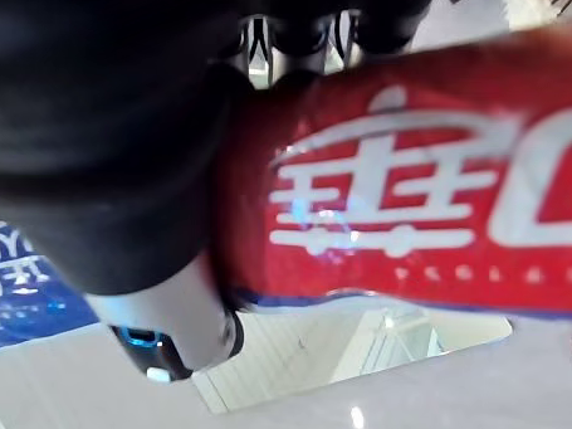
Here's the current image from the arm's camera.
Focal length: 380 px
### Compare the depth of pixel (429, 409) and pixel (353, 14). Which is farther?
pixel (429, 409)

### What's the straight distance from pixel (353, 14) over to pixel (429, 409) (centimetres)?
58.4

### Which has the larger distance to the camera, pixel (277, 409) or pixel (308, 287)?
pixel (277, 409)

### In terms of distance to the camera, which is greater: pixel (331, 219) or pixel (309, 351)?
pixel (309, 351)

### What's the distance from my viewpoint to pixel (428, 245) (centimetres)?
6.4

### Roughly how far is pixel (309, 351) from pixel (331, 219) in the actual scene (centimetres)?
59.6

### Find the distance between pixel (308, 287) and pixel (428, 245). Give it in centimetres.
2.3

